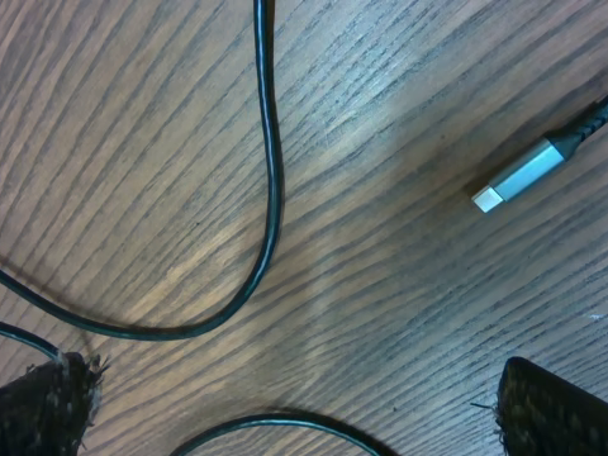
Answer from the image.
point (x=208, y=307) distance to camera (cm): 17.8
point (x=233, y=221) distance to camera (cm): 16.4
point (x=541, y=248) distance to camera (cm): 13.5
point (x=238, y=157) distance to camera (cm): 15.7
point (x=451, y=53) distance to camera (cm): 12.8
